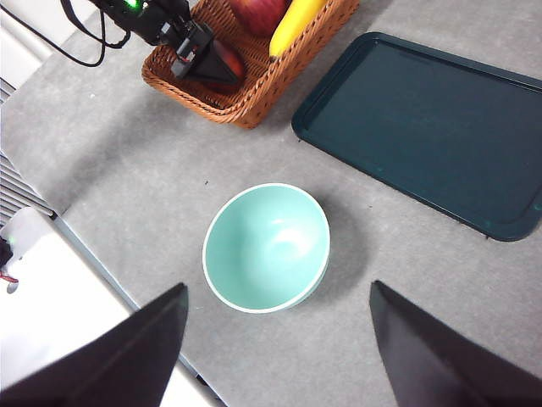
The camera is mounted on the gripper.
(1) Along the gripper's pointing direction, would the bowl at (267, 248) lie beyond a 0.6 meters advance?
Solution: no
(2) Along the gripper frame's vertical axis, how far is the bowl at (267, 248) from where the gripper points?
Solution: 0.112 meters down
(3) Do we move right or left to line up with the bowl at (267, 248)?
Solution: left
